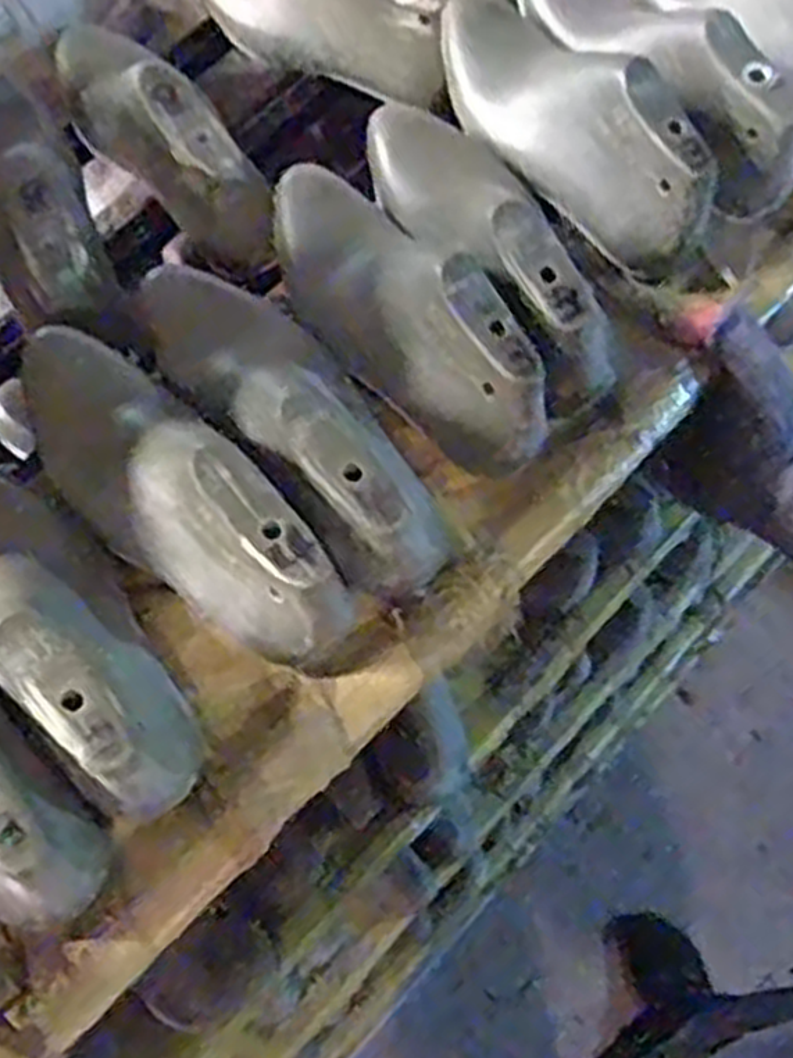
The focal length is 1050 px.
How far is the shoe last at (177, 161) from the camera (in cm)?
68.6
